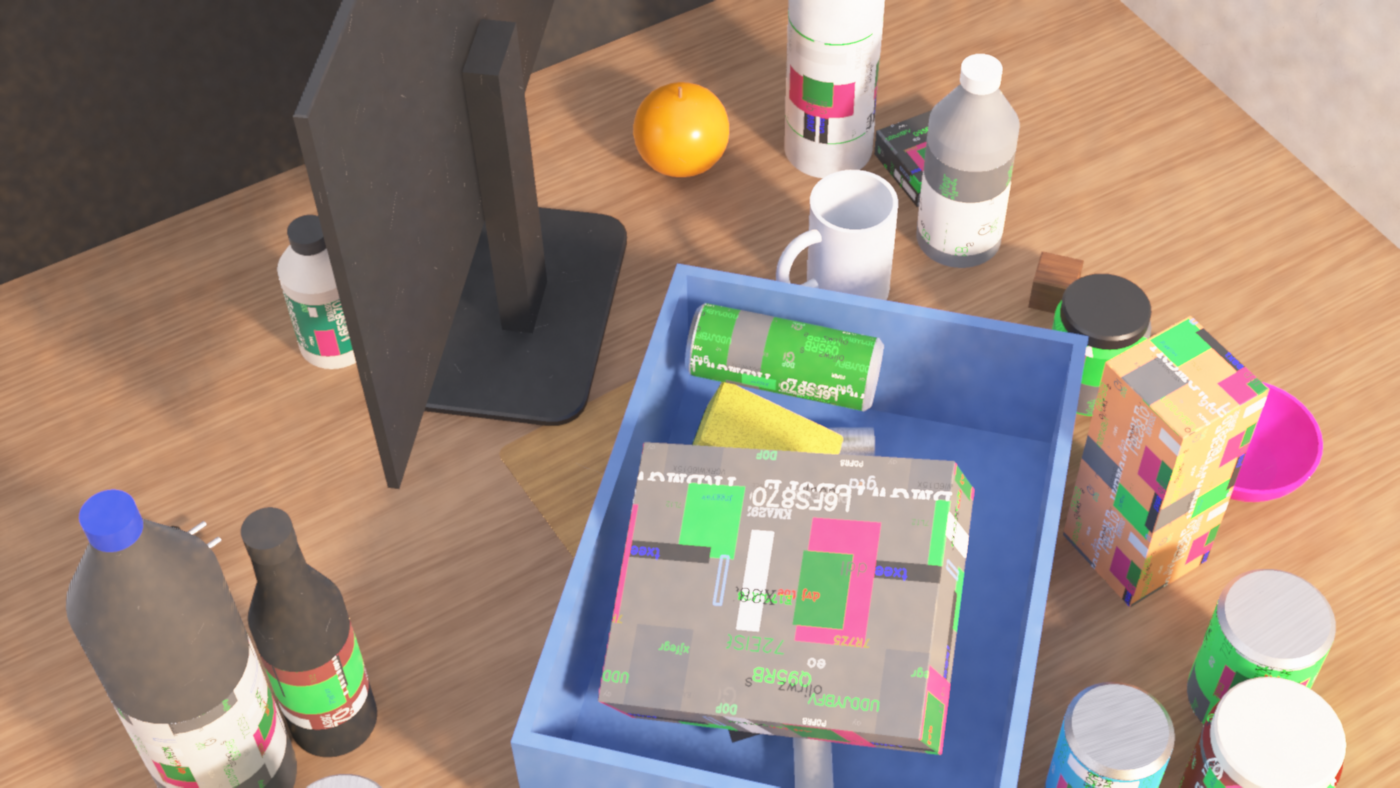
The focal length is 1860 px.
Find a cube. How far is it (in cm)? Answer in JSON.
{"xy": [1053, 280], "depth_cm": 146.0}
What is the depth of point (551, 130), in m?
1.622
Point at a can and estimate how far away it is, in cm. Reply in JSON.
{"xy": [784, 356], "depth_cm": 129.2}
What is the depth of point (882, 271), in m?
1.453
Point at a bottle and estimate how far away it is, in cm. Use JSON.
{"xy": [968, 168], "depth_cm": 142.6}
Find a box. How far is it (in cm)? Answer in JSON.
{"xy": [791, 594], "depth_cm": 114.3}
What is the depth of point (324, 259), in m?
1.384
